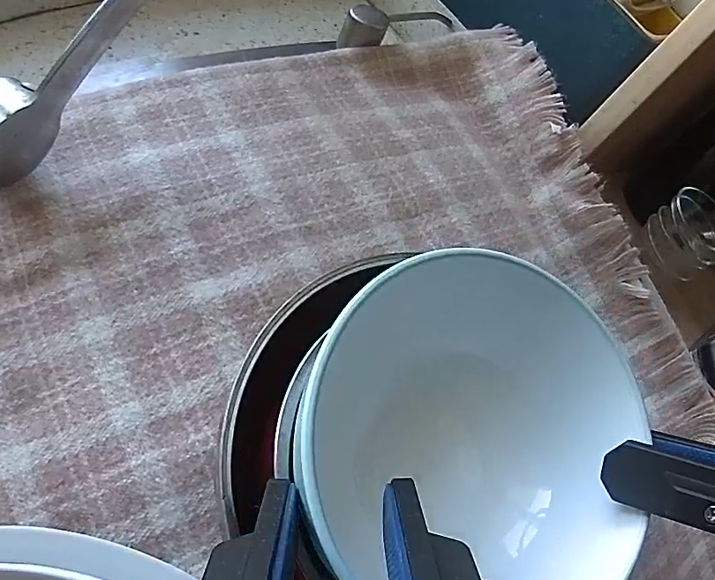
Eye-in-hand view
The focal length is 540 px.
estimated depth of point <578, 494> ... 15.1 cm
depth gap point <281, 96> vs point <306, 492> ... 19.1 cm
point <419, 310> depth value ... 14.6 cm
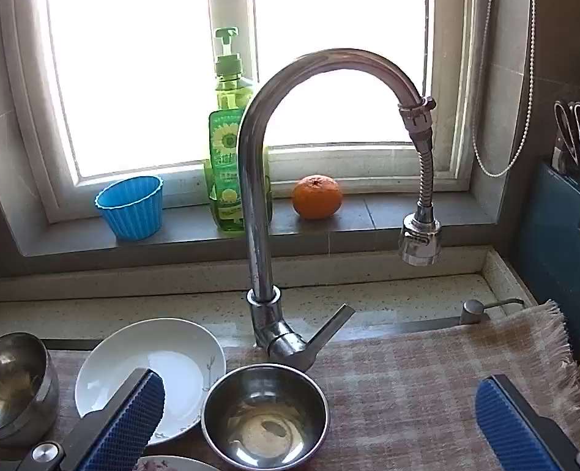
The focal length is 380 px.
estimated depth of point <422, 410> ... 34.0 cm
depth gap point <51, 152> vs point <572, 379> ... 26.9 cm
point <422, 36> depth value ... 55.1 cm
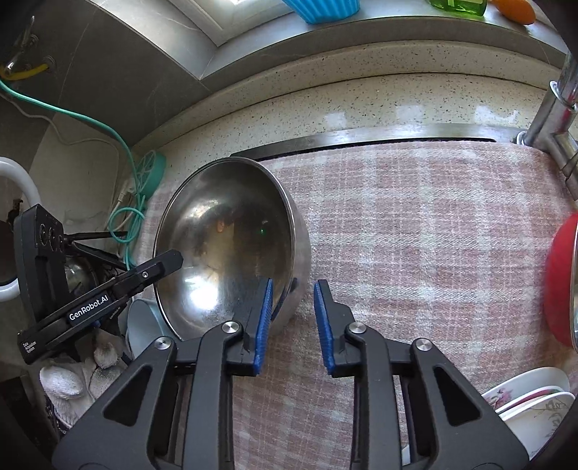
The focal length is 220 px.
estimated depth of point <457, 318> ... 11.9 cm
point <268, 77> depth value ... 26.3 cm
